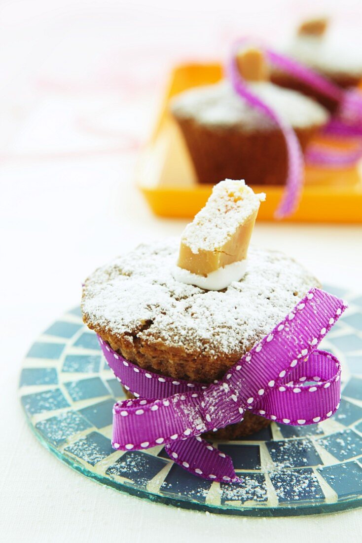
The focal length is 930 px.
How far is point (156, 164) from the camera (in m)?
0.51
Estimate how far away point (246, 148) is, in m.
0.46
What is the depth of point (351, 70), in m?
0.53
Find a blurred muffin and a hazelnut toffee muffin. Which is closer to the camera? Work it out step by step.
Blurred muffin: pixel (243, 126), depth ≈ 45.0 cm
Hazelnut toffee muffin: pixel (192, 310), depth ≈ 27.5 cm
Comparison: 27.5 < 45.0
Answer: hazelnut toffee muffin
